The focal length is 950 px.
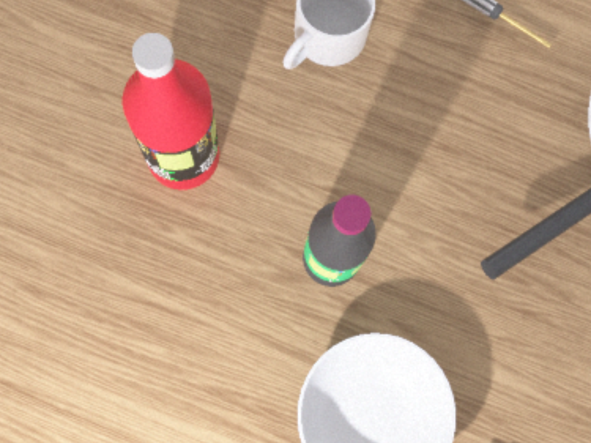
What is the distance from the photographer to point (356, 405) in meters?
0.960

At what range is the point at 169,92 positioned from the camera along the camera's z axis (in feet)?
2.505

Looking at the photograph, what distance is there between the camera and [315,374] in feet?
3.058

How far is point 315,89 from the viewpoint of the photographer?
3.364 ft

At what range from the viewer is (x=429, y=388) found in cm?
94.7

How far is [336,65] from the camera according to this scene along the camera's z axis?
1030mm

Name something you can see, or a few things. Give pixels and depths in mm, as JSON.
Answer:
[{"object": "mug", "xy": [331, 13], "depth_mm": 1039}, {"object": "bowl", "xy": [377, 416], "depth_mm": 959}, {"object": "bottle", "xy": [339, 241], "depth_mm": 812}]

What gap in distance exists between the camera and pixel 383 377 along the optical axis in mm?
965

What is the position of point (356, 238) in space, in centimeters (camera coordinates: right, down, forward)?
(5.2, 1.4, 80.4)

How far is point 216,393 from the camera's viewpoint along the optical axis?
962mm
